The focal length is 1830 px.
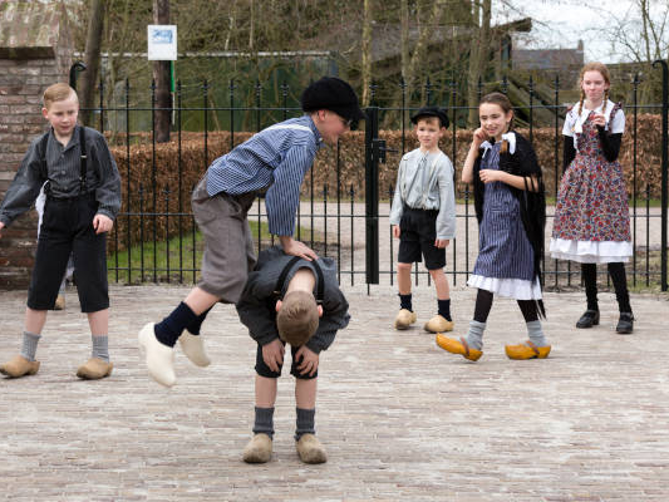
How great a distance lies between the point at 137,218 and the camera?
22.2 m

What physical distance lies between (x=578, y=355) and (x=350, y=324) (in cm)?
242

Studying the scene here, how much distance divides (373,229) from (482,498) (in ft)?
27.7

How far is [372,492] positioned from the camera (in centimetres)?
680

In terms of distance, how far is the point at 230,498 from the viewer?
263 inches

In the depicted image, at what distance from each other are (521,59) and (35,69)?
87.3ft

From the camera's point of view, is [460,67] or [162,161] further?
[460,67]

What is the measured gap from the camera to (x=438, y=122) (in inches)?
477

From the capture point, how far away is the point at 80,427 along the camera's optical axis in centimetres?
835

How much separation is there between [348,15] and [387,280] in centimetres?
2262

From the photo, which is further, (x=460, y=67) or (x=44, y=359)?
(x=460, y=67)

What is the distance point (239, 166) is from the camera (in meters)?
7.25

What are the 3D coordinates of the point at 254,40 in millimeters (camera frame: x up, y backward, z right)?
(4689, -40736, -1791)

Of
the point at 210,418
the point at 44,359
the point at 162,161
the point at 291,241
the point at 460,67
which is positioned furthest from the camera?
the point at 460,67

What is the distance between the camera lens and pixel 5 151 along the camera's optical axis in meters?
15.5

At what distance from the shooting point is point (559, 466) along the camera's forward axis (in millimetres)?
7382

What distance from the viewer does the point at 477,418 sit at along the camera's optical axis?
8.69 m

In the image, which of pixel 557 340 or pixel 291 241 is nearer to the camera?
pixel 291 241

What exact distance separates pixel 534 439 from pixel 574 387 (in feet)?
5.79

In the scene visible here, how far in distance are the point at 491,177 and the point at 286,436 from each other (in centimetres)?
302

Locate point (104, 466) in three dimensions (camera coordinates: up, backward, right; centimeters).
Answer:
(-86, -734, -92)

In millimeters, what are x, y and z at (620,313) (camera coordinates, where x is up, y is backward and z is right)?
(-427, -12530, 1965)

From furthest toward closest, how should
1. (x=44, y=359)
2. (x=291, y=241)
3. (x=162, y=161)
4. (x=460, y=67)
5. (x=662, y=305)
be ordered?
(x=460, y=67), (x=162, y=161), (x=662, y=305), (x=44, y=359), (x=291, y=241)
